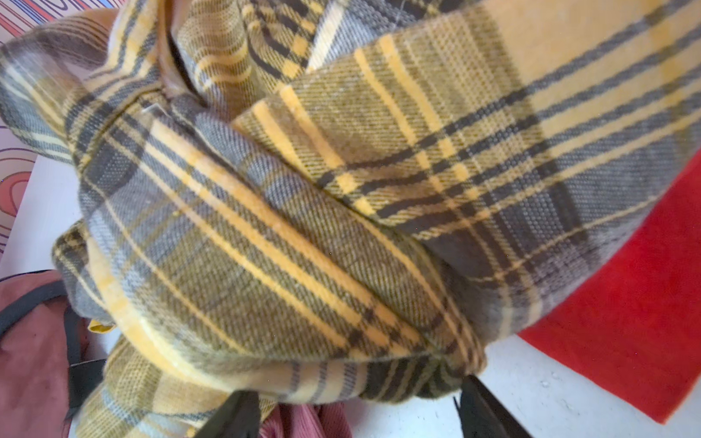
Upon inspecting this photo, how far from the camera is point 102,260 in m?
0.115

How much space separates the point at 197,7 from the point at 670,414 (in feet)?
0.841

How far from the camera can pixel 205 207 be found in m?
0.092

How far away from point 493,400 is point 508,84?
0.259ft

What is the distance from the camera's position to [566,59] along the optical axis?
0.229 feet

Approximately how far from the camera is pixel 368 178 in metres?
0.089

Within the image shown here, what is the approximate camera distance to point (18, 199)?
1.992 feet

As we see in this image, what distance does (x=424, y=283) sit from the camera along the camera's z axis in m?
0.088

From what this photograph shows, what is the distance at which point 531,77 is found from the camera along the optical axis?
0.241ft

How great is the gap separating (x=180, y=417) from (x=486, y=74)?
0.152 m

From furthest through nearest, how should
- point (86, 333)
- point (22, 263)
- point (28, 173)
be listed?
point (28, 173) > point (22, 263) > point (86, 333)

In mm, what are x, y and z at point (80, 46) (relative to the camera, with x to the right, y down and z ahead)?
(-155, -93, 172)

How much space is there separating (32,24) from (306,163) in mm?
723

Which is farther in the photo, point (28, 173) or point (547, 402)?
point (28, 173)

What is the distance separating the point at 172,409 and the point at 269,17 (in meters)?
0.147

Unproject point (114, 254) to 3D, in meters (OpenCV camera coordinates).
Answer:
(-0.075, 0.011, 0.093)

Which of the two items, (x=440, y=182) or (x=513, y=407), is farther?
(x=513, y=407)

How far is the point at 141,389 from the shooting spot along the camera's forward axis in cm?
10.7

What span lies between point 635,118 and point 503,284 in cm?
5.2

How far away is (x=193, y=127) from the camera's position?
10.5 centimetres

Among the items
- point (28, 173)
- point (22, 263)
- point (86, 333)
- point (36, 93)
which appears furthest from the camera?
point (28, 173)

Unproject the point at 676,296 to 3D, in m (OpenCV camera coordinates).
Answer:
(0.136, 0.030, 0.116)

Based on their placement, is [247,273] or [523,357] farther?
[523,357]
